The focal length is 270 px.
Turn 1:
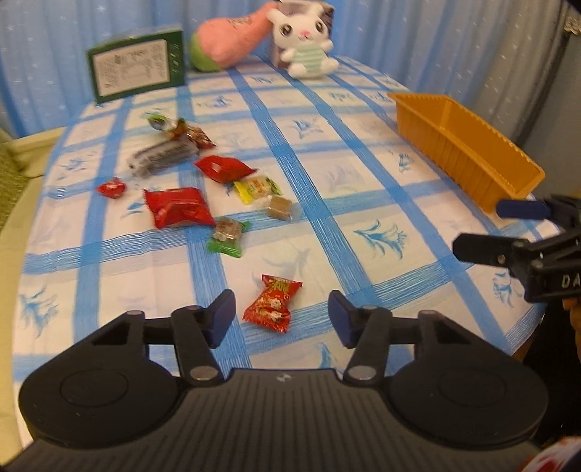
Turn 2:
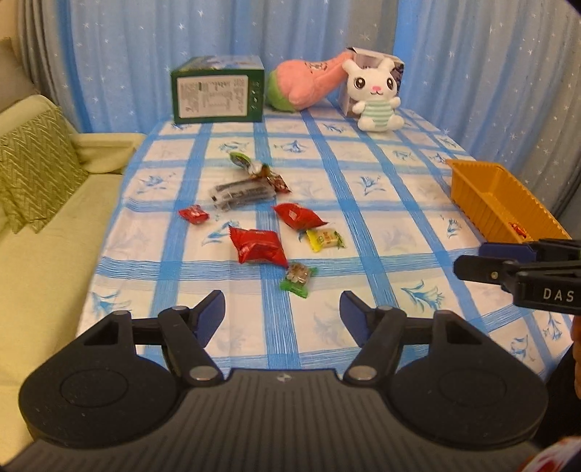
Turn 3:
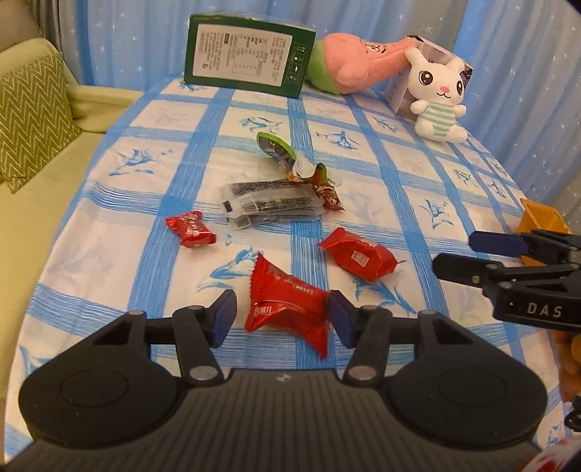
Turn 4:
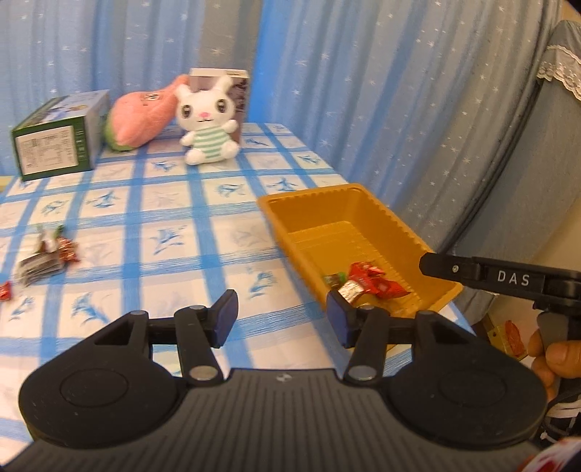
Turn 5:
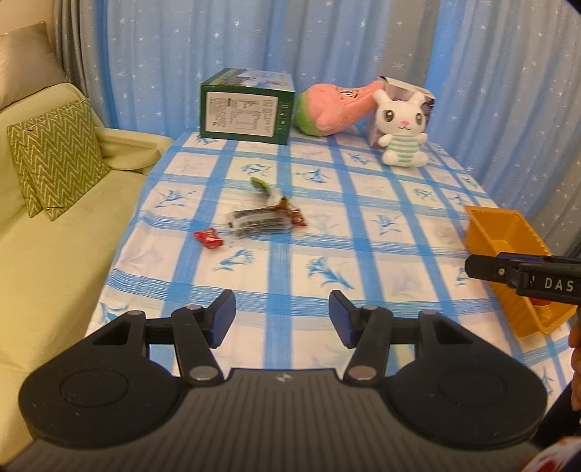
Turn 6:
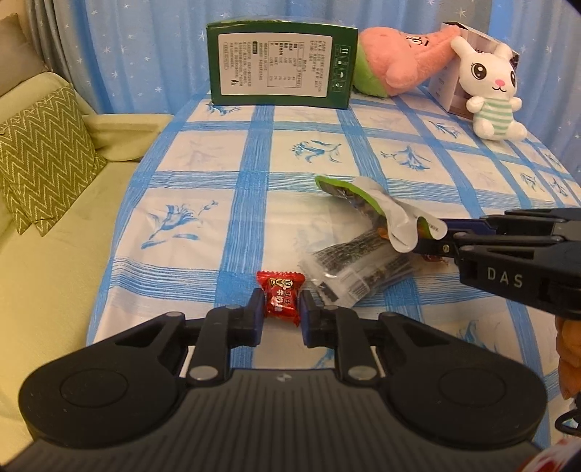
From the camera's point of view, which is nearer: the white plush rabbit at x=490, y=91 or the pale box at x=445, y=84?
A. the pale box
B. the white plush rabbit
B
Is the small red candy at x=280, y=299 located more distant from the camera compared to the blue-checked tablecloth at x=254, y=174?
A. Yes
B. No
B
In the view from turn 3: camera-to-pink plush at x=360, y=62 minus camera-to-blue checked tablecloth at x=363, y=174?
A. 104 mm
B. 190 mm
A
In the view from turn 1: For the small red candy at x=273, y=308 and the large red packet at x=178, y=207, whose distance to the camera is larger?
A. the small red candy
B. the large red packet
B
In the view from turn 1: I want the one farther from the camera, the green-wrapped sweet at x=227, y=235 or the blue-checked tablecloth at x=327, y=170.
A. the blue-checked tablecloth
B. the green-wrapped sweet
A
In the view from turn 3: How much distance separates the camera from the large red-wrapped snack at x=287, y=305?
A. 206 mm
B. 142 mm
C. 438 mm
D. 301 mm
B
